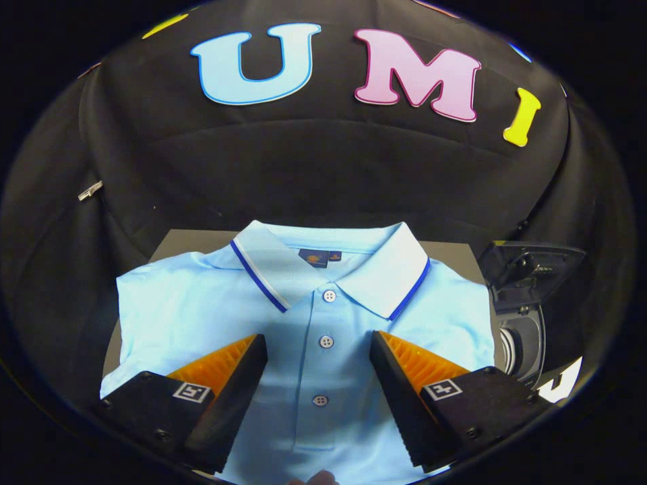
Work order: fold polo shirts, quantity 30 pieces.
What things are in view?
A polo shirt, cut-out letters, a dark cloth, a small metal clip and gripper jaws.

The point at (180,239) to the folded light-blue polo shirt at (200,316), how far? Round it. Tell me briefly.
Close to 16 centimeters.

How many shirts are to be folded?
30 pieces

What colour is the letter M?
The letter M is pink.

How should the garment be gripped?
Grip the fabric gently and avoid pulling on the buttons.

